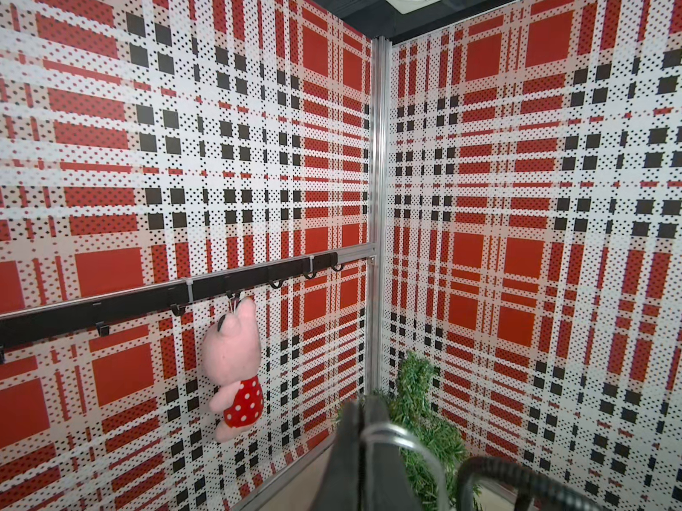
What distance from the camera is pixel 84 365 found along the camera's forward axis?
415mm

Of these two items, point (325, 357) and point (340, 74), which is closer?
point (340, 74)

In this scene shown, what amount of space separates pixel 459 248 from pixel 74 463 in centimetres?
74.3

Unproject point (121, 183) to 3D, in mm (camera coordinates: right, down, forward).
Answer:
(-290, -90, 405)

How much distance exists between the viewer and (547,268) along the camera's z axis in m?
0.535

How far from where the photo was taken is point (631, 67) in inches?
16.42

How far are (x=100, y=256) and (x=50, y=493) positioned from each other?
30.6 cm

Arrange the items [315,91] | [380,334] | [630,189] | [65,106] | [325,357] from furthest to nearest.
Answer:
[380,334], [325,357], [315,91], [630,189], [65,106]

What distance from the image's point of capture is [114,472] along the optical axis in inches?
18.50

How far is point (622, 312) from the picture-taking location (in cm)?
46.5

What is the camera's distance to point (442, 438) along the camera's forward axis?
391 mm

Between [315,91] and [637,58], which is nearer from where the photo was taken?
[637,58]

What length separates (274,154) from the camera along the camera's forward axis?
55.7cm

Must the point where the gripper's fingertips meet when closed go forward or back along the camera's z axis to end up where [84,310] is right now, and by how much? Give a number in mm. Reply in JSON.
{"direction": "forward", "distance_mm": 275}

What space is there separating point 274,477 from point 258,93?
76.0 cm

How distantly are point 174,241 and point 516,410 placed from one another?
74.8 cm

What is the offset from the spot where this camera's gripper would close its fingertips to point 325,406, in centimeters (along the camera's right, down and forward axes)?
(-4.6, 33.6, 69.6)

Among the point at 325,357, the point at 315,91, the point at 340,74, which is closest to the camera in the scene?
the point at 315,91

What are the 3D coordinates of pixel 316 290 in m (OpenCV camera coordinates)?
(-0.054, 0.078, 0.699)

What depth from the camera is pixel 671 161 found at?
1.313 feet

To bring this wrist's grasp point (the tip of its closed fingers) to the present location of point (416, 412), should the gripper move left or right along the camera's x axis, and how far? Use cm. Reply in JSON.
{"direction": "right", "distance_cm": 8.8}

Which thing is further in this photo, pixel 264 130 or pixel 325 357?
pixel 325 357

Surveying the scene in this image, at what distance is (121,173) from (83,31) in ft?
0.499

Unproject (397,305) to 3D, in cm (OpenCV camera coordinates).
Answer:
(16.4, 13.2, 80.4)

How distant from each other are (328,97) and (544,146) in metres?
0.447

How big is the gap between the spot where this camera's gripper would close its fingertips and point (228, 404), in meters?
0.441

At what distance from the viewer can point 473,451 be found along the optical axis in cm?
69.9
